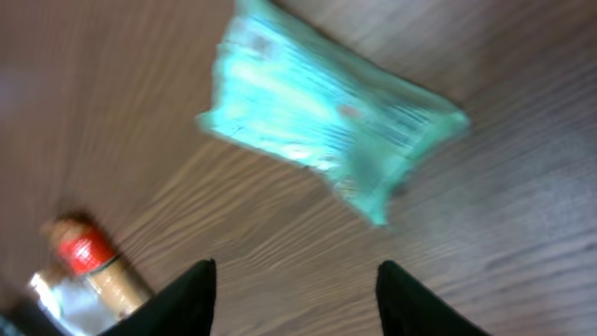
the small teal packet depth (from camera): 6.5 inches
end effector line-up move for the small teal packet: 0.3 inches to the right, 1.3 inches up
